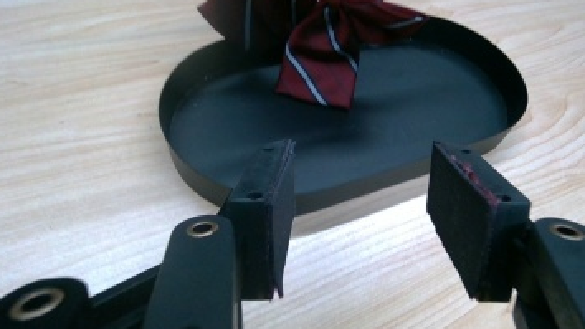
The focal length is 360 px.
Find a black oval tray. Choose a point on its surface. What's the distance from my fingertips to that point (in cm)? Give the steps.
Where the fingertips would meet: pixel (359, 172), depth ≈ 11.4 cm
Black oval tray: pixel (442, 88), depth ≈ 33.3 cm
Forward = object depth - fingertip depth = 33.3 - 11.4 = 21.9 cm
Right of the fingertips ≈ 9.5 cm
Down from the fingertips ≈ -6.4 cm
Distance = √(forward² + right² + down²) = √(21.9² + 9.5² + (-6.4)²) = 24.7 cm
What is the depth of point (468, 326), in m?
0.208
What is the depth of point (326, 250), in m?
0.223
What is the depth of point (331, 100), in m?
0.286
